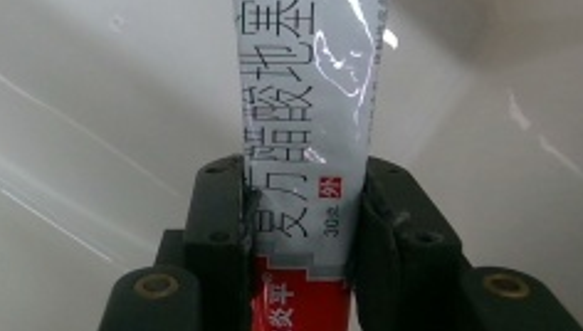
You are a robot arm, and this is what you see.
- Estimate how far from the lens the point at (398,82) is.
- 18.2cm
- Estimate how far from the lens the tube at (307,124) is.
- 8.6cm
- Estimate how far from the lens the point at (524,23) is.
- 17.4cm
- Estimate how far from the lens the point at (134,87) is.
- 18.2cm
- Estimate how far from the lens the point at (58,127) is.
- 18.4cm
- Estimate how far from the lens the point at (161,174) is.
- 18.8cm
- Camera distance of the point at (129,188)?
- 18.9cm
